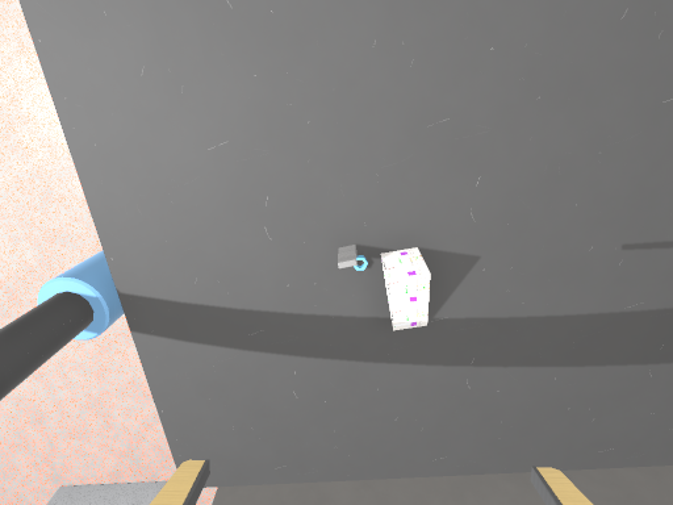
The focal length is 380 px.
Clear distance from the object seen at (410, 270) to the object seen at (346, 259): 2.9 cm
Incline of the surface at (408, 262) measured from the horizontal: 90 deg
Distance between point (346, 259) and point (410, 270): 7.0 cm
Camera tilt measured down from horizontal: 69 deg
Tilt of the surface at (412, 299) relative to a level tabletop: 35 deg
